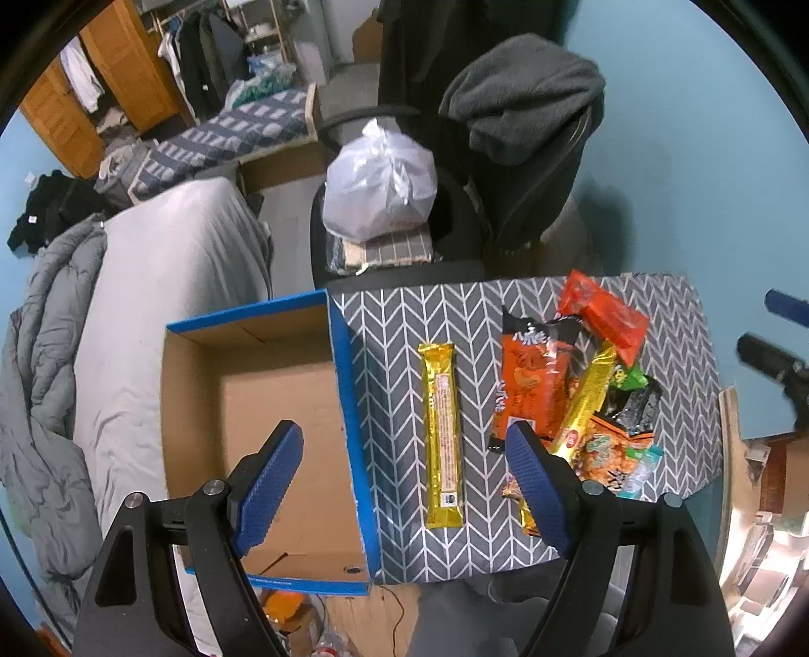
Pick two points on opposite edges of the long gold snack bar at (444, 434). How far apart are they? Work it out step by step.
True size ≈ 3.8 cm
Edge pixels: (426, 436), (460, 434)
Size in the image = sqrt((460 - 426)^2 + (436 - 434)^2) = 34 px
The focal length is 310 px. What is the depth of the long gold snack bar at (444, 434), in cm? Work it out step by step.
Distance from the camera = focal length * true size / size in the image = 310 * 3.8 / 34 = 34.6 cm
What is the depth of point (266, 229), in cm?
128.4
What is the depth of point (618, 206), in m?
0.603
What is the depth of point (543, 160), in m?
0.382
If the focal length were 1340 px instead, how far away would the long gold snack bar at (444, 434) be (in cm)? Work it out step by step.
Distance from the camera = focal length * true size / size in the image = 1340 * 3.8 / 34 = 149.8 cm
